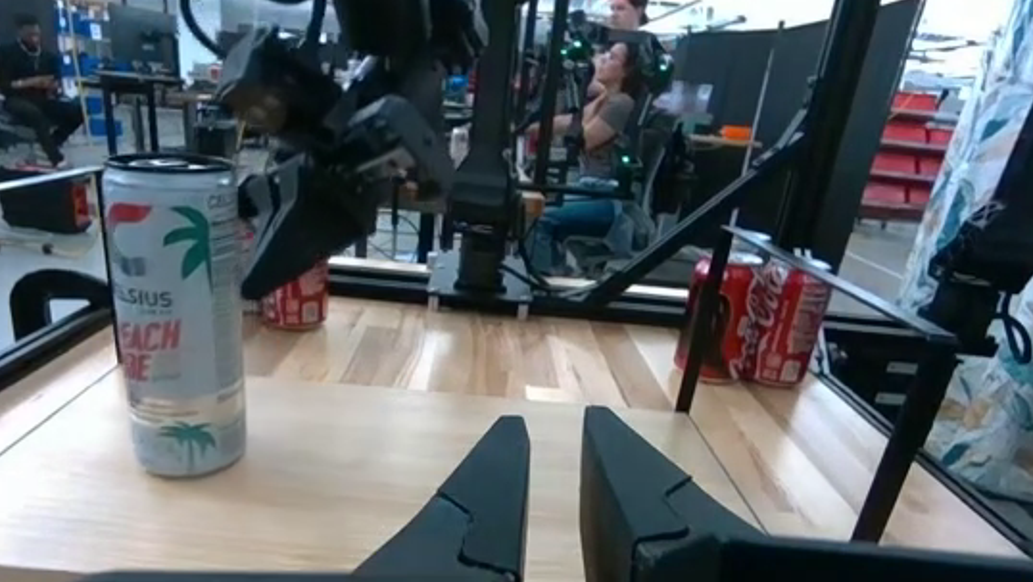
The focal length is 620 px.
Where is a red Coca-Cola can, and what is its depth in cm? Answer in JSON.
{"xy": [799, 292], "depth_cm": 58.5}
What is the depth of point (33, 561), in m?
0.27
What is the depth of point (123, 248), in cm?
29.0
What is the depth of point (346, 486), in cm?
33.9
